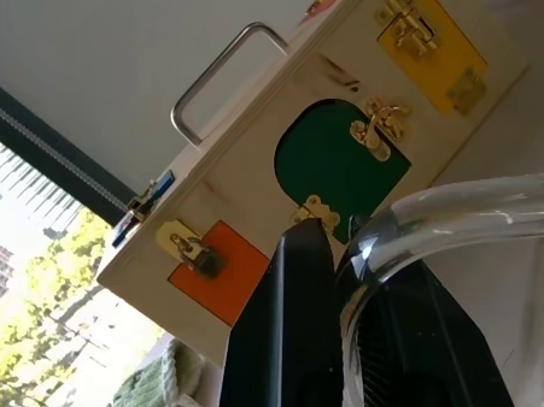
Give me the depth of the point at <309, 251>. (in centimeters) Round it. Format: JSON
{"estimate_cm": 7}
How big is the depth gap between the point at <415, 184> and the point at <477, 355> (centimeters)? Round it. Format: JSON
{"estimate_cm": 23}
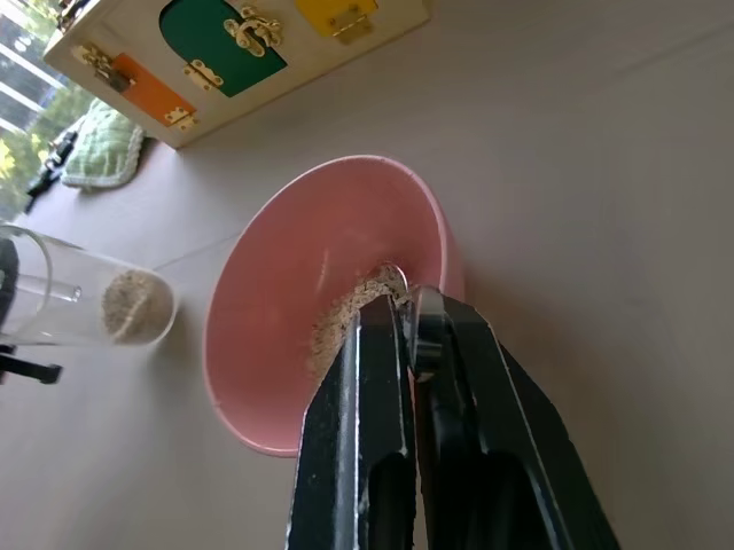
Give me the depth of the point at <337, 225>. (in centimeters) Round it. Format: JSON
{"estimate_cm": 22}
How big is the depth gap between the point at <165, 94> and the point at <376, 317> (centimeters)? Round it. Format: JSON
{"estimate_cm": 30}
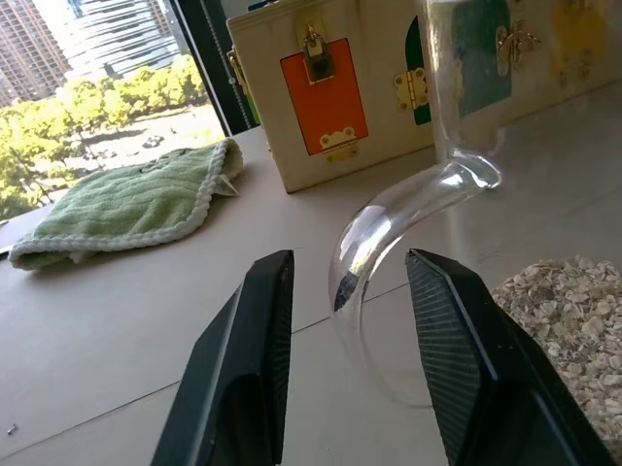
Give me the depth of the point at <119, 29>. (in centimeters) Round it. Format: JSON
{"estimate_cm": 93}
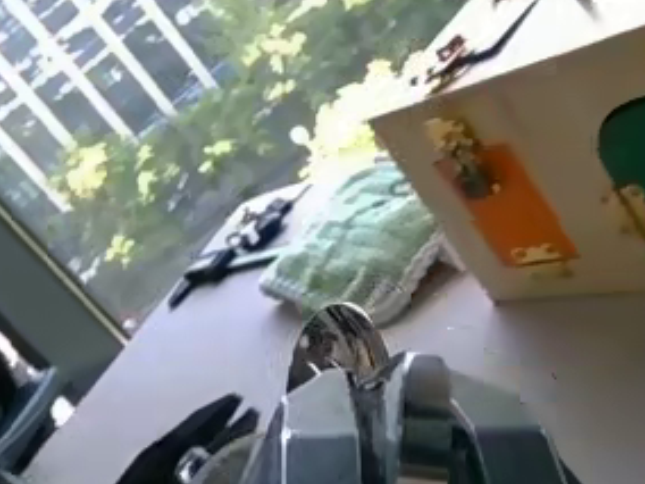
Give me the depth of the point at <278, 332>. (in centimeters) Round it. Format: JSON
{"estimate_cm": 65}
